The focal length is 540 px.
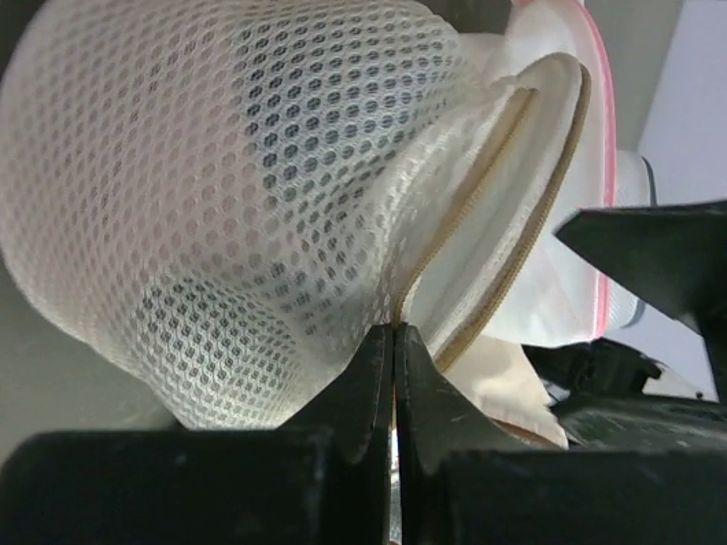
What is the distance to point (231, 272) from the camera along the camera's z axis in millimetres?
131

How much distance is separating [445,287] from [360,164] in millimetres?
38

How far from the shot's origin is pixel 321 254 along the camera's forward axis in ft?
0.425

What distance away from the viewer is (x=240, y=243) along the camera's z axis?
0.128m

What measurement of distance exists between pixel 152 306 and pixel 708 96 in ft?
2.583

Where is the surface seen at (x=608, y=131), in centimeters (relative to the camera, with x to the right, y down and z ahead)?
(12.0, -7.0, 25.6)

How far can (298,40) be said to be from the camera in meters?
0.127

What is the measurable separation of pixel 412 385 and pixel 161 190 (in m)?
0.078

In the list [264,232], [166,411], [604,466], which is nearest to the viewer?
[604,466]

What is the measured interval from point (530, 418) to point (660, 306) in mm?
155

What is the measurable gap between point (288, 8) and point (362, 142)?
40 millimetres

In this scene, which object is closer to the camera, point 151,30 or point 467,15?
point 151,30

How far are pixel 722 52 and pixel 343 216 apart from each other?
2.477ft

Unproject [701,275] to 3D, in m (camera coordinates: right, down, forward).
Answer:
(0.117, 0.001, 0.178)

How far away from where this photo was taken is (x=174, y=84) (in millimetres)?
131

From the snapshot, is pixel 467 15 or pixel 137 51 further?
pixel 467 15

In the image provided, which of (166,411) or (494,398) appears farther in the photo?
(494,398)

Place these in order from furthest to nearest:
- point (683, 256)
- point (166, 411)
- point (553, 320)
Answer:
point (553, 320) > point (166, 411) > point (683, 256)

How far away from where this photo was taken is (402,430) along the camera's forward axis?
8.0 centimetres

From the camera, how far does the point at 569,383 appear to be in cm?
57.7

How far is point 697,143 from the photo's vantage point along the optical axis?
0.709 metres

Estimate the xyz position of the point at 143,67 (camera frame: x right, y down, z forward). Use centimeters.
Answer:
(-5.4, -5.0, 13.4)

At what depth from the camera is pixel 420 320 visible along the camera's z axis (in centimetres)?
14.0
